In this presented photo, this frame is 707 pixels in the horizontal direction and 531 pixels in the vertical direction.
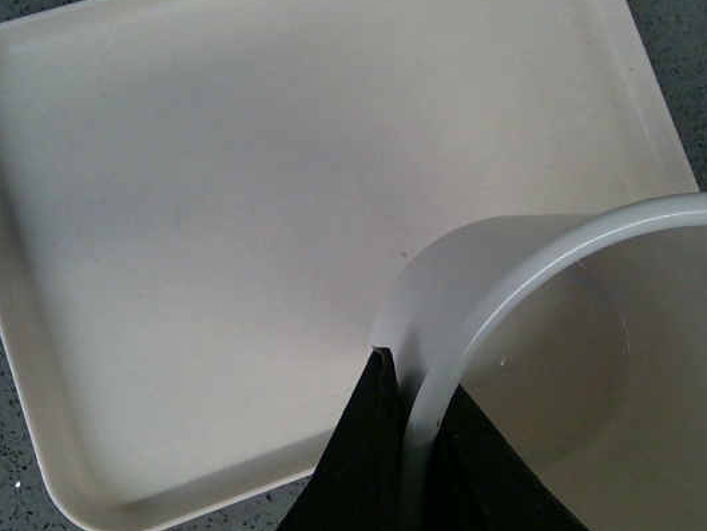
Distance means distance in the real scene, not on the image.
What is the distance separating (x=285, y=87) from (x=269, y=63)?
0.046ft

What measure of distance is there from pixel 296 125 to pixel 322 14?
0.057 meters

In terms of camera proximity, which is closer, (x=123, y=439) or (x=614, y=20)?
(x=123, y=439)

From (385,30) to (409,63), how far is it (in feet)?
0.066

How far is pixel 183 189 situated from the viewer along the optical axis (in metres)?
0.238

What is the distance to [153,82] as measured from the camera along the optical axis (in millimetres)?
242

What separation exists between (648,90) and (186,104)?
0.705 feet

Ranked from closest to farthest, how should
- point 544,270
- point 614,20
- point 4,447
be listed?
point 544,270 → point 4,447 → point 614,20

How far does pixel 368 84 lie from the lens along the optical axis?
0.248m

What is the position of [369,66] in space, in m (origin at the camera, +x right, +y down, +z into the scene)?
(0.008, -0.094, 0.249)

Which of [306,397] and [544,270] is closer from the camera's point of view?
[544,270]

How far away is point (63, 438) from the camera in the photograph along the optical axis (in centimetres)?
22.1

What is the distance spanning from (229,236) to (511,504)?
0.632ft

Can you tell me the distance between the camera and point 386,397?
0.267 ft

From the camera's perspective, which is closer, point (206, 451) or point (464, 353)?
point (464, 353)

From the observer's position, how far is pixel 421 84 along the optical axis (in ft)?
0.820

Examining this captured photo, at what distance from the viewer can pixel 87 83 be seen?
0.240 metres

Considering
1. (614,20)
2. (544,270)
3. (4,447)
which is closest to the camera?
(544,270)

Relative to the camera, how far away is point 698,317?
134 mm

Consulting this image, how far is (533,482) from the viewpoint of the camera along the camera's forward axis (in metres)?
0.069

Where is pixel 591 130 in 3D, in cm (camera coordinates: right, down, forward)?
(11.2, -6.3, 24.8)

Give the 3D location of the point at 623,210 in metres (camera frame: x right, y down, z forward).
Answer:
(0.037, -0.008, 0.073)

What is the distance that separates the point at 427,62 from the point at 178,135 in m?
0.121
